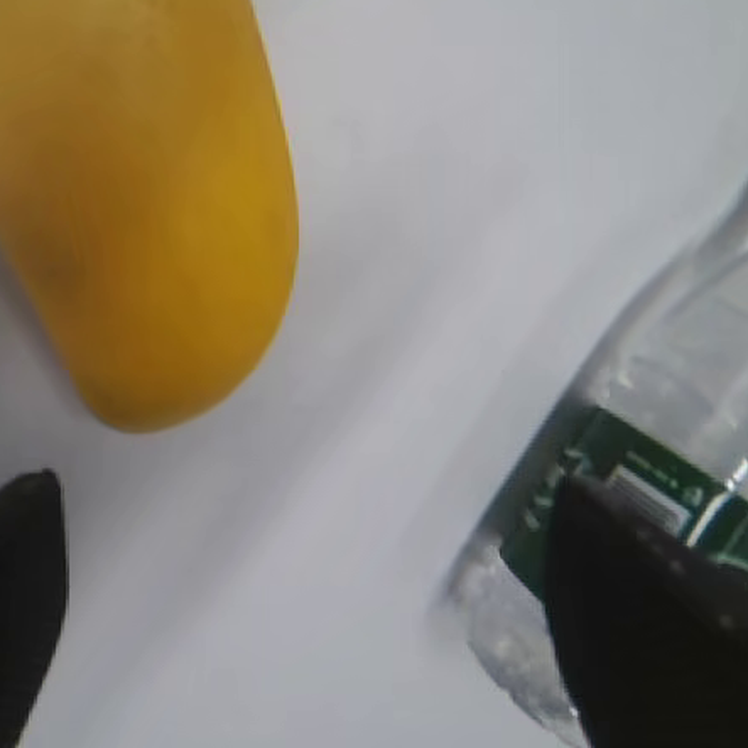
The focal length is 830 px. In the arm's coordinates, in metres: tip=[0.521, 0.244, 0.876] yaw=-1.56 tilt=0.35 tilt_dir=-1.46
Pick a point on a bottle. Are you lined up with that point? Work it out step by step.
Bottle: pixel (693, 411)
Where the gripper would land: (204, 397)
Offset right in the picture ≈ 0.132 m
Offset up in the picture ≈ -0.023 m
Picture right, in the arm's axes = (cos(yaw), sin(yaw)) = (cos(-1.56), sin(-1.56)) = (0.011, -1.000)
Picture up, in the arm's axes = (-sin(yaw), cos(yaw)) = (1.000, 0.011)
Move = offset right · picture right + offset up · picture up = 0.132 · (0.011, -1.000) + (-0.023) · (1.000, 0.011) = (-0.022, -0.132) m
New position = tip + move = (0.521, 0.244) + (-0.022, -0.132) = (0.499, 0.112) m
Length of the move = √((-0.022)² + (-0.132)²) = 0.134 m
Lined up (within 0.02 m)? 0.134 ≥ 0.02, so no
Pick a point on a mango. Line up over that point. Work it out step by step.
Mango: pixel (95, 85)
Where the gripper would land: (204, 397)
Offset right in the picture ≈ -0.018 m
Offset up in the picture ≈ 0.062 m
Picture right, in the arm's axes = (cos(yaw), sin(yaw)) = (cos(-1.56), sin(-1.56)) = (0.011, -1.000)
Picture up, in the arm's axes = (-sin(yaw), cos(yaw)) = (1.000, 0.011)
Move = offset right · picture right + offset up · picture up = -0.018 · (0.011, -1.000) + 0.062 · (1.000, 0.011) = (0.062, 0.019) m
New position = tip + move = (0.521, 0.244) + (0.062, 0.019) = (0.583, 0.263) m
Length of the move = √(0.062² + 0.019²) = 0.065 m
Lined up before the move (within 0.02 m)? 0.065 ≥ 0.02, so no
